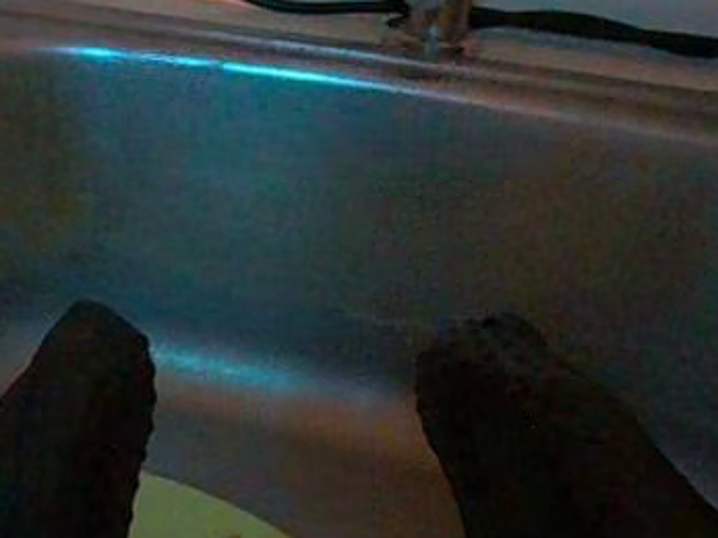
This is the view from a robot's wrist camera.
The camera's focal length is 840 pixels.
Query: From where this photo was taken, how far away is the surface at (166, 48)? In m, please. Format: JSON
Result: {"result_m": 0.349}
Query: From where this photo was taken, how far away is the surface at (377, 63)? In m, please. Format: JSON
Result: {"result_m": 0.356}
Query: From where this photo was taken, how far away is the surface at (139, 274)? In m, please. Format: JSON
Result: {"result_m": 0.381}
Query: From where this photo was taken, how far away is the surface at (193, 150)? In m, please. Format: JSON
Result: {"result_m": 0.358}
